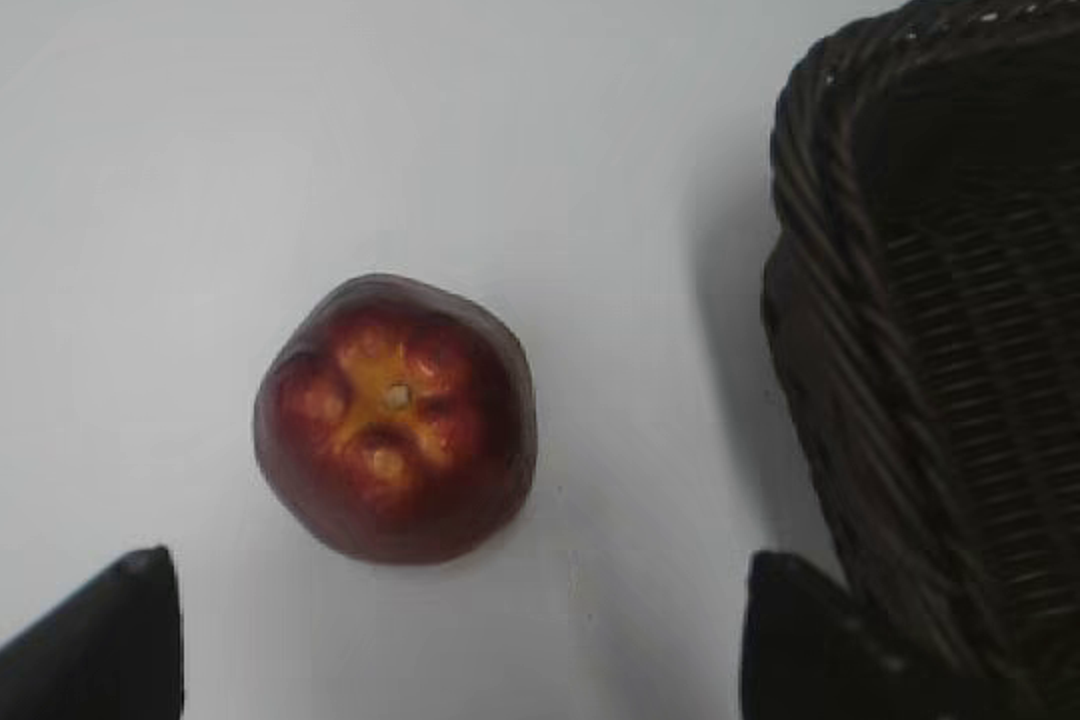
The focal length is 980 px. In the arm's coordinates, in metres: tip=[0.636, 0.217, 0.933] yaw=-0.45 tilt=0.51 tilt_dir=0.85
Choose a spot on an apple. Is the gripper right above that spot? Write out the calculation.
Apple: pixel (395, 421)
Spot straight below the gripper: (379, 546)
Offset right in the image ≈ 0.002 m
Offset up in the image ≈ 0.029 m
Image right, in the arm's axes = (cos(yaw), sin(yaw)) = (cos(-0.45), sin(-0.45)) = (0.900, -0.435)
Image up, in the arm's axes = (-sin(yaw), cos(yaw)) = (0.435, 0.900)
Move = offset right * image right + offset up * image up = 0.002 * (0.900, -0.435) + 0.029 * (0.435, 0.900) = (0.014, 0.025) m
Goal = tip + move = (0.636, 0.217) + (0.014, 0.025) = (0.650, 0.242) m
Length of the move = sqrt(0.014^2 + 0.025^2) = 0.029 m
Lined up (within 0.02 m)? 0.029 >= 0.02, so no
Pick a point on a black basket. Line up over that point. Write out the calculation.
Black basket: pixel (921, 311)
Spot straight below the gripper: (379, 546)
Offset right in the image ≈ 0.178 m
Offset up in the image ≈ 0.070 m
Image right, in the arm's axes = (cos(yaw), sin(yaw)) = (cos(-0.45), sin(-0.45)) = (0.900, -0.435)
Image up, in the arm's axes = (-sin(yaw), cos(yaw)) = (0.435, 0.900)
Move = offset right * image right + offset up * image up = 0.178 * (0.900, -0.435) + 0.070 * (0.435, 0.900) = (0.191, -0.014) m
Goal = tip + move = (0.636, 0.217) + (0.191, -0.014) = (0.827, 0.203) m
Length of the move = sqrt(0.191^2 + (-0.014)^2) = 0.192 m
Lined up already (within 0.02 m)? 0.192 >= 0.02, so no
